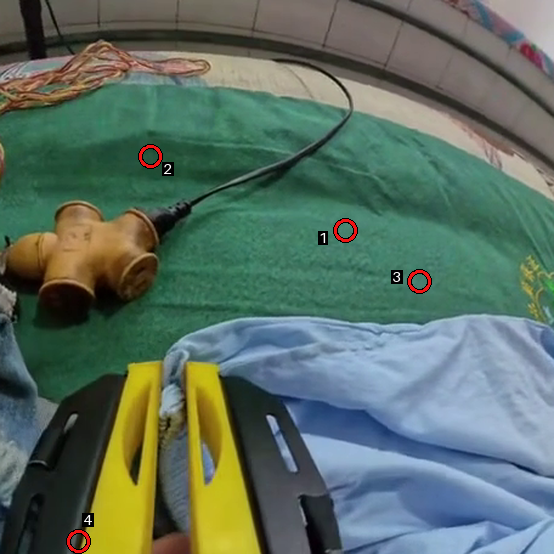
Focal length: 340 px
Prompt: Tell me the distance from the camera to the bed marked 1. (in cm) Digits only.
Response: 36.5

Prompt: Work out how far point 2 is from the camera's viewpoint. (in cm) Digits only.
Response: 34.3

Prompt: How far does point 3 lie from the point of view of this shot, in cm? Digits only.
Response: 34.9

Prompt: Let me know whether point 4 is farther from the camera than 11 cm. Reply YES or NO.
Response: NO

